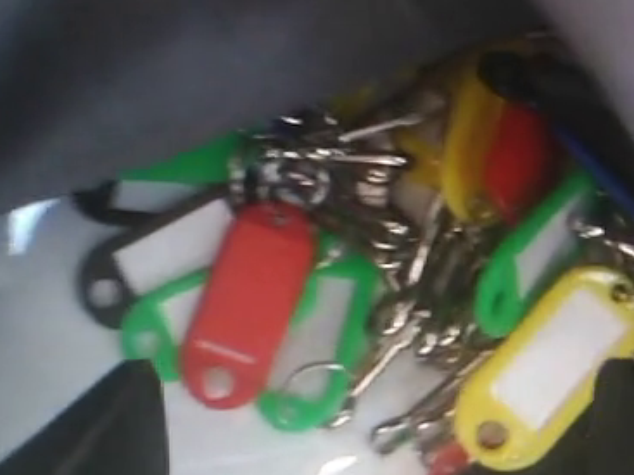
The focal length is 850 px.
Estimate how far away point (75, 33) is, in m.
0.145
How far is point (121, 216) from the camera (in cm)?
20.3
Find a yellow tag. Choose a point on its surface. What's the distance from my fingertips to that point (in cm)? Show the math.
Where the fingertips would meet: at (381, 437), depth ≈ 12.0 cm
Yellow tag: at (534, 386), depth ≈ 17.2 cm
Ahead = object depth - fingertip depth = 17.2 - 12.0 = 5.2 cm
Right of the fingertips ≈ 3.2 cm
Down from the fingertips ≈ 0.4 cm
Distance = √(ahead² + right² + down²) = √(5.2² + 3.2² + 0.4²) = 6.1 cm
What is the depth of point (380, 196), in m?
0.197
